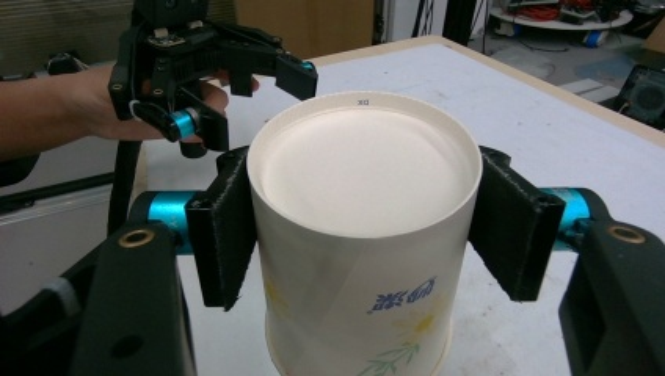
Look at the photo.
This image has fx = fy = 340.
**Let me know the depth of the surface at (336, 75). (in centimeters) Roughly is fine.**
Approximately 53 cm

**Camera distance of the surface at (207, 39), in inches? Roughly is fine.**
Approximately 10 in

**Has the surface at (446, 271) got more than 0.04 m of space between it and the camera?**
Yep

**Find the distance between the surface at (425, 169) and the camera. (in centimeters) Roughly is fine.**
Approximately 9 cm

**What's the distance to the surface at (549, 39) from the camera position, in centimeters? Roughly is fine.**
Approximately 257 cm

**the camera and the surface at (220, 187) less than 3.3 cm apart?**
Nope

